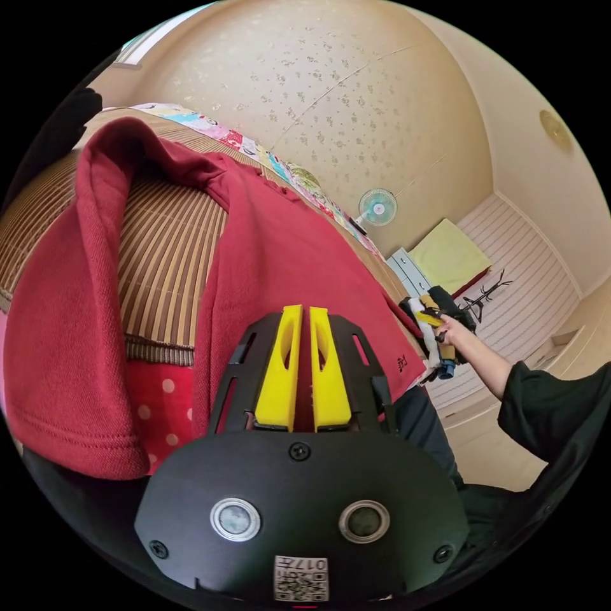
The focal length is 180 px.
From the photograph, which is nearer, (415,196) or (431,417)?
(431,417)

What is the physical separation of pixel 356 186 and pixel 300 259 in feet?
6.951

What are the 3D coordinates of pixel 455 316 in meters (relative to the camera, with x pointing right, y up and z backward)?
(0.788, -0.023, -0.770)

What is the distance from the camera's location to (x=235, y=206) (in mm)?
233

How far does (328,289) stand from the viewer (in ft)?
1.105

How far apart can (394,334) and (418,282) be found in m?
2.603

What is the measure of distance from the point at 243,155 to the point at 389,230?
2444 millimetres

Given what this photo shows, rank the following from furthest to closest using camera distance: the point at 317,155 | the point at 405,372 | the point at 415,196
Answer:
1. the point at 415,196
2. the point at 317,155
3. the point at 405,372

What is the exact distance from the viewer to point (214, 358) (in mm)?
114

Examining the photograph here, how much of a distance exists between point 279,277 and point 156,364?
0.604 feet

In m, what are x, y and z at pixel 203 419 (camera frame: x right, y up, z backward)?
(-0.069, -0.071, -0.093)

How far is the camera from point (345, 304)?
0.354 meters

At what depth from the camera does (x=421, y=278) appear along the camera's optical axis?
2.509 m

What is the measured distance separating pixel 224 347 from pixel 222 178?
0.355 metres

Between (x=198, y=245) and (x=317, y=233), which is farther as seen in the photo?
(x=317, y=233)

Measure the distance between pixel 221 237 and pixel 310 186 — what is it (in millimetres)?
1547

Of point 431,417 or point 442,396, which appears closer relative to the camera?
point 431,417

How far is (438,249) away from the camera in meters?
2.437

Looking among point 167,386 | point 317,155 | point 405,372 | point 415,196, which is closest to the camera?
point 167,386

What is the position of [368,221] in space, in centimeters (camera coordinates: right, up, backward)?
(72.1, 109.1, -193.6)

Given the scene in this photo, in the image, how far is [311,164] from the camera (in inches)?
59.30

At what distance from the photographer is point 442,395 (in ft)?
8.423

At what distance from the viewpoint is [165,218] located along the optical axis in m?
0.169
